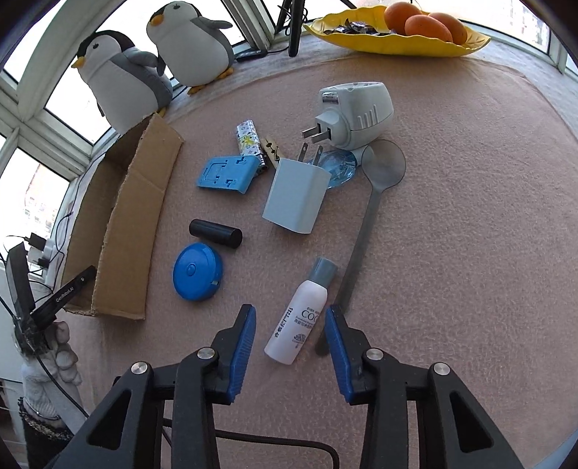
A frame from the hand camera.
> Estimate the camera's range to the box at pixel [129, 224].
Around 7.5 inches
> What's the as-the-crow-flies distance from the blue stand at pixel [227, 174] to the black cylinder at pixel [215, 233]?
Around 2.4 inches
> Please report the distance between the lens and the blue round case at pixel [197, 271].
Around 6.9 inches
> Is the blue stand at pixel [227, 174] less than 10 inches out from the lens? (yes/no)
Yes
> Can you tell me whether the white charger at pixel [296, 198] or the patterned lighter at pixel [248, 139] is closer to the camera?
The white charger
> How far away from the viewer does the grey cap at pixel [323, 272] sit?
Around 5.6 inches
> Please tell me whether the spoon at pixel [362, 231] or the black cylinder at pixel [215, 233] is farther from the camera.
The black cylinder
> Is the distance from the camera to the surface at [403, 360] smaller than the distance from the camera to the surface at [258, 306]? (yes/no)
Yes
